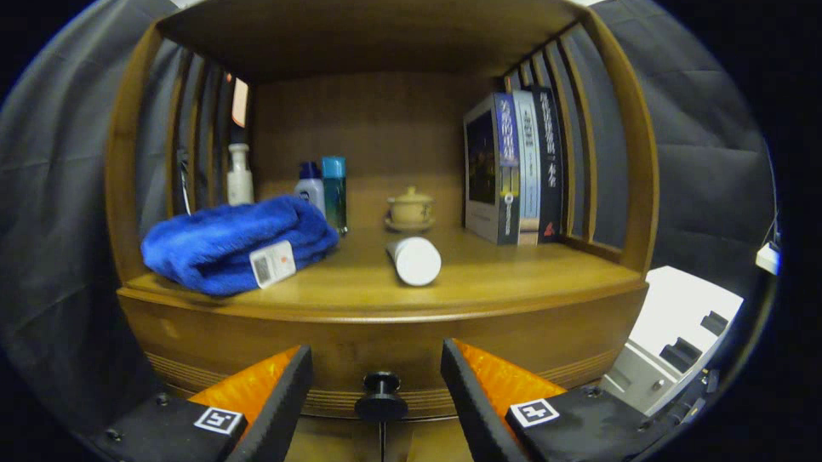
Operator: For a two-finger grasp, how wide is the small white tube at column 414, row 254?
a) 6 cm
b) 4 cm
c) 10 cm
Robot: b
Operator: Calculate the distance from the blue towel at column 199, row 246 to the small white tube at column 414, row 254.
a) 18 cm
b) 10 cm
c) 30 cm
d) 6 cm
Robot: a
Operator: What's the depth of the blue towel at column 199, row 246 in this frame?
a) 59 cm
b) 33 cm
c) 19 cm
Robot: c
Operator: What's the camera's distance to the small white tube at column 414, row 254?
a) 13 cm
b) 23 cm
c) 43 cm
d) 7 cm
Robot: b
